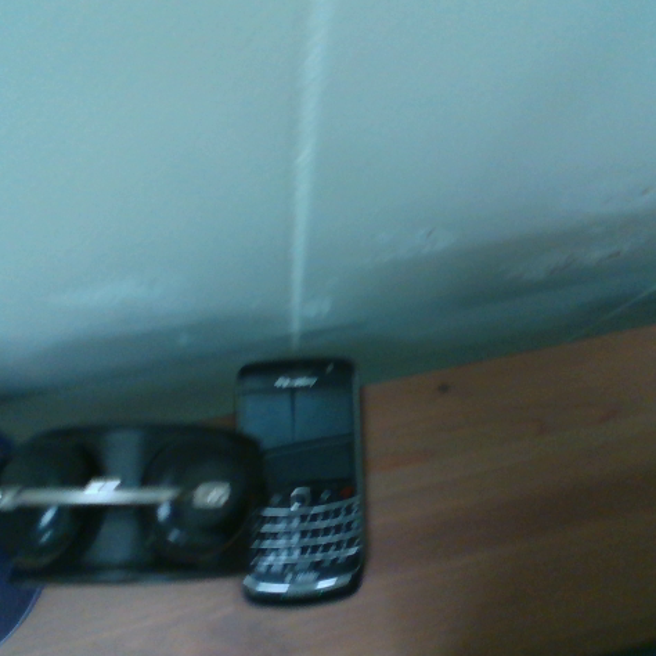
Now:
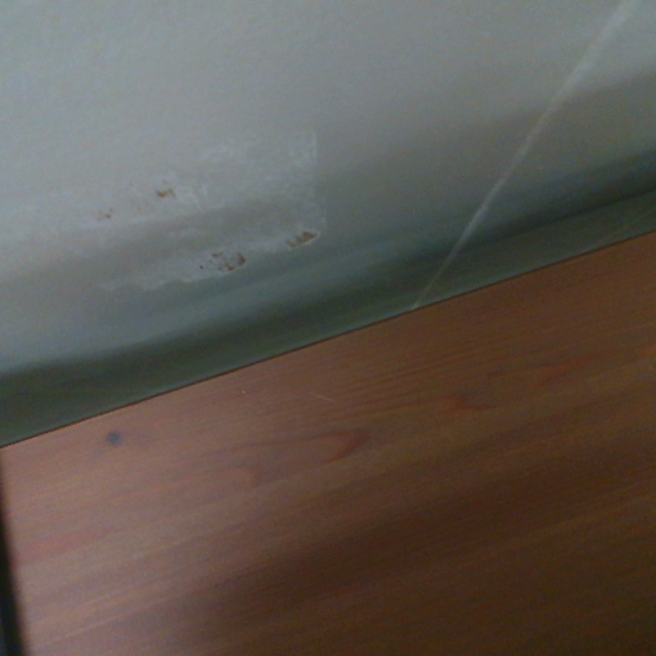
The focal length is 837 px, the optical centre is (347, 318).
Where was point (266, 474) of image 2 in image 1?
[548, 427]
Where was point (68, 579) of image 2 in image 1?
[405, 484]
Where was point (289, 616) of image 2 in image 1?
[560, 531]
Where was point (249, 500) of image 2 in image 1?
[535, 444]
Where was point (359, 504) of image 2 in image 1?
[612, 457]
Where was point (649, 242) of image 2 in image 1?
out of view
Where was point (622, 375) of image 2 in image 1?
out of view
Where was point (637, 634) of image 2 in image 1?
out of view
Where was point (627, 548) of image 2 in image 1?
out of view
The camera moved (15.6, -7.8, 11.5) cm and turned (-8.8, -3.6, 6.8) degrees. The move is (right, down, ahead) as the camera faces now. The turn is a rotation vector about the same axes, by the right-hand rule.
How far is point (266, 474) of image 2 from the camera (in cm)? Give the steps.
In image 1: (548, 427)
Lens distortion: small
Without the rotation = (548, 427) rotated by (8.8, 3.6, -6.8) degrees = (607, 271)
Shift in x = 607 - 266 = 341 px
Pixels from centre = 607 - 347 = 260 px
Depth = (focal length * move right - pixels from centre * move ahead) / shift = (837 * 15.6 - 260 * 11.5) / 341 = (13057.2 - 2990) / 341 = 10067.2 / 341 = 29.5 cm
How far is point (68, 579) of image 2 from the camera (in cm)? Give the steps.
In image 1: (405, 484)
Lens distortion: small
Without the rotation = (405, 484) rotated by (8.8, 3.6, -6.8) degrees = (468, 343)
Shift in x = 468 - 68 = 400 px
Pixels from centre = 468 - 347 = 121 px
Depth = (focal length * move right - pixels from centre * move ahead) / shift = (837 * 15.6 - 121 * 11.5) / 400 = (13057.2 - 1391.5) / 400 = 11665.7 / 400 = 29.2 cm
